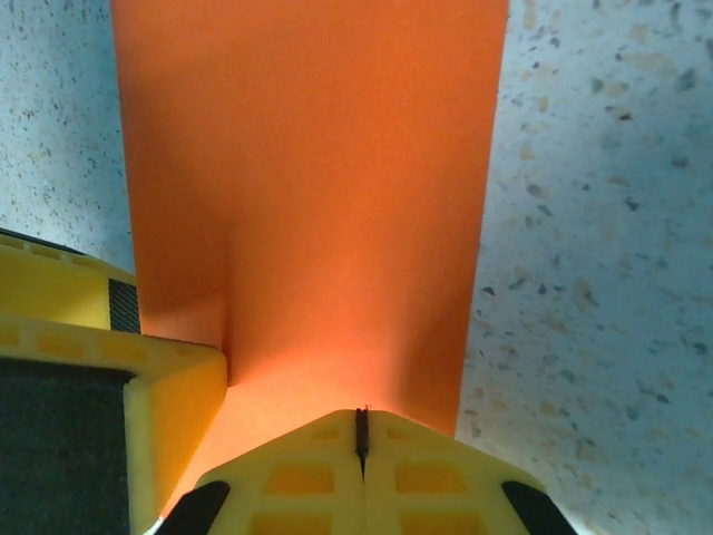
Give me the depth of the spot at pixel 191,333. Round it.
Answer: ~0.13 metres
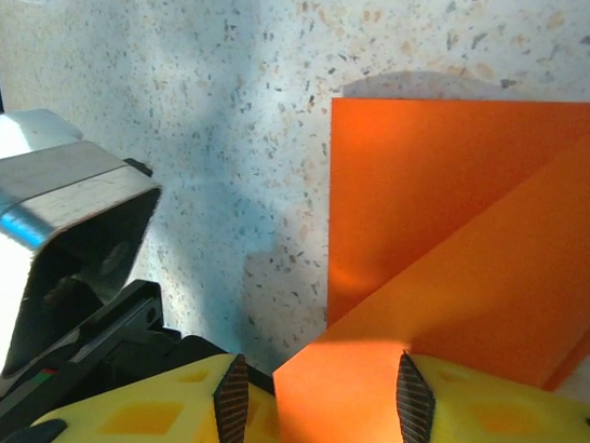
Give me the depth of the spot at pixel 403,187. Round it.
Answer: ~0.10 metres
